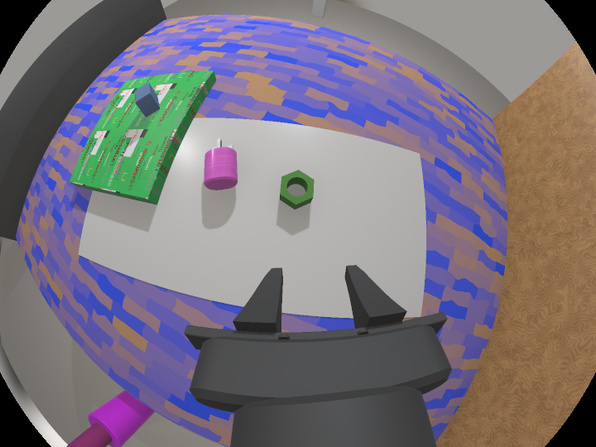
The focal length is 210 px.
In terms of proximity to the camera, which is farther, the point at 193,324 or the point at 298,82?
the point at 298,82

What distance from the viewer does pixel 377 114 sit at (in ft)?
0.99

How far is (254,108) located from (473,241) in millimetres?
430

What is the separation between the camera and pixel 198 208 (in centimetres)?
24.3

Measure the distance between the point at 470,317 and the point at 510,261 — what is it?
159mm

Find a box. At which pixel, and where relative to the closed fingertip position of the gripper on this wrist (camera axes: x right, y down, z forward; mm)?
(139,140), offset (-251, -158, 100)

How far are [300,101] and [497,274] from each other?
0.48m

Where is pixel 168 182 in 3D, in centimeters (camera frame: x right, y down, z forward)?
(-18.1, -5.7, 24.7)

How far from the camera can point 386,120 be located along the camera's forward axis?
30.2 centimetres

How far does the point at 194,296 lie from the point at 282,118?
0.27 meters

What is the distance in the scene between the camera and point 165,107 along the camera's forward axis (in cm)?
24.7

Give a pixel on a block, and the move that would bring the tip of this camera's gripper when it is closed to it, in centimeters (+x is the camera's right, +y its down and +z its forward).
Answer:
(146, 99), offset (-23.8, -21.8, 8.2)

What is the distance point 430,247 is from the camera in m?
0.26

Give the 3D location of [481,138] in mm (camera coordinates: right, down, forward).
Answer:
(445, -206, 332)

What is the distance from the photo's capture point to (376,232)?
254mm

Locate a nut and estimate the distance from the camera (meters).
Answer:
[298, 180], 0.250 meters

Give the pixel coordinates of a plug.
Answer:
(220, 167)

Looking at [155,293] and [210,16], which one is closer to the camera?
[155,293]

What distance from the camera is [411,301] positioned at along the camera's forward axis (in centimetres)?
23.8

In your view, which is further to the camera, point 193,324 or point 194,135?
point 194,135

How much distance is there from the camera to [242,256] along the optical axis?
9.24 inches
